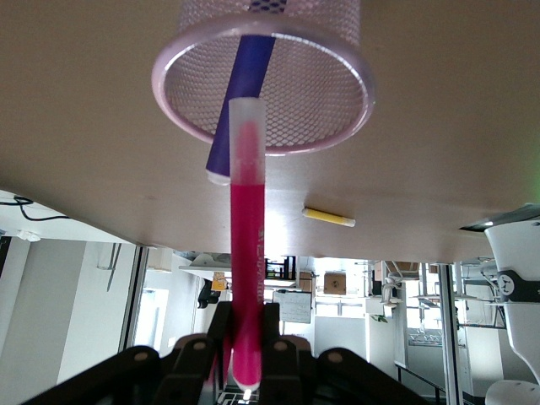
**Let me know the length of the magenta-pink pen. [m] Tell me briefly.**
Somewhere around 0.119 m.

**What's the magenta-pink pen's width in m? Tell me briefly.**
About 0.013 m, judging by the image.

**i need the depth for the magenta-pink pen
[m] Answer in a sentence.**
It's about 0.122 m away.

